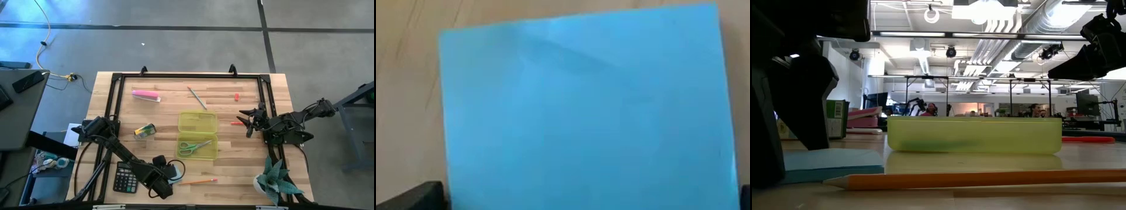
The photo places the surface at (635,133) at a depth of 105 millimeters.
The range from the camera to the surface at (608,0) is 119 millimeters.
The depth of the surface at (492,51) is 107 millimeters.
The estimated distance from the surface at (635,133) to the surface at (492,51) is 44 millimeters.
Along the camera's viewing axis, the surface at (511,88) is 106 millimeters out.
